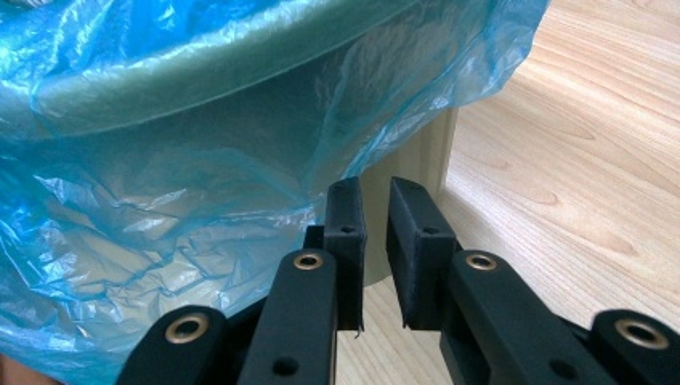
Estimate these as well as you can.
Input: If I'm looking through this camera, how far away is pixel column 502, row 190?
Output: 25.3 cm
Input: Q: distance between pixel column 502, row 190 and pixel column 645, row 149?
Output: 10.2 cm
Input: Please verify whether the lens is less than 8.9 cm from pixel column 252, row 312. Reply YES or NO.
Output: YES
